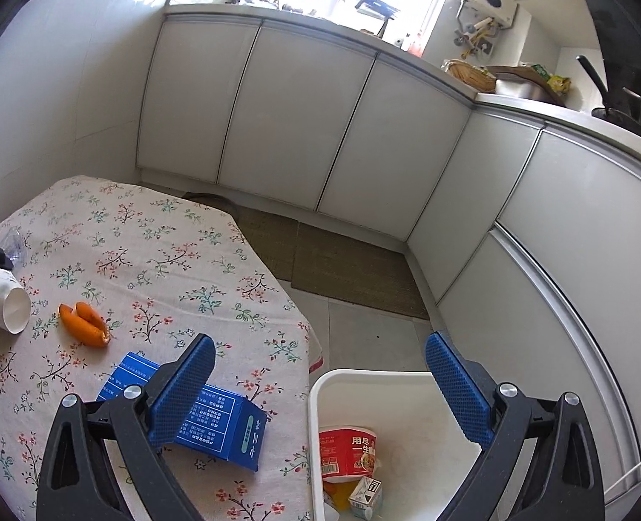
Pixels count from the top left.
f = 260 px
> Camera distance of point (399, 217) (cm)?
103.0 cm
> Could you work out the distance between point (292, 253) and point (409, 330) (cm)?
46.4 cm
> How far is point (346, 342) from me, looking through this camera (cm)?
66.5 cm
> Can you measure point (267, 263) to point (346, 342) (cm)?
34.1 cm
